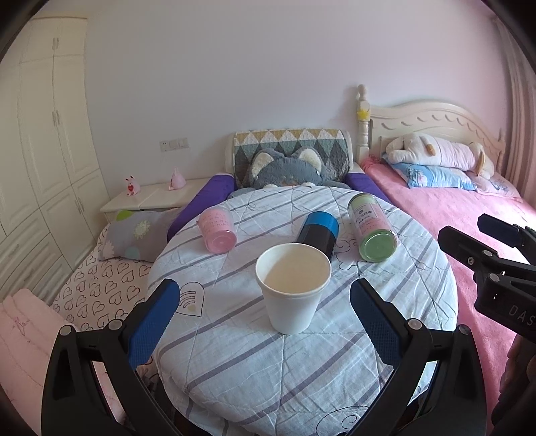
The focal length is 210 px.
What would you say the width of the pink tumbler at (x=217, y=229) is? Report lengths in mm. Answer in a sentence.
To grasp the pink tumbler at (x=217, y=229), the gripper must open about 57 mm.

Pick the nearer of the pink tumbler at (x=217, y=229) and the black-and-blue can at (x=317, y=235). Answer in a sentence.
In this photo, of the pink tumbler at (x=217, y=229) and the black-and-blue can at (x=317, y=235), the one closer to the camera is the black-and-blue can.

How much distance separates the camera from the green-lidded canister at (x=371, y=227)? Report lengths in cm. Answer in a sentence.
The camera is separated from the green-lidded canister at (x=371, y=227) by 28.3 cm.

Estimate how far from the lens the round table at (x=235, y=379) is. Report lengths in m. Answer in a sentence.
Looking through the camera, the round table at (x=235, y=379) is about 0.170 m away.

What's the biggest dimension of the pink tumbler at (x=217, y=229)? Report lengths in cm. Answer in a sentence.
At its longest, the pink tumbler at (x=217, y=229) measures roughly 8.7 cm.

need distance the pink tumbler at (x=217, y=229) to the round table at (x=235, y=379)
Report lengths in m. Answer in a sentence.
As the crow flies, the pink tumbler at (x=217, y=229) to the round table at (x=235, y=379) is 0.231 m.

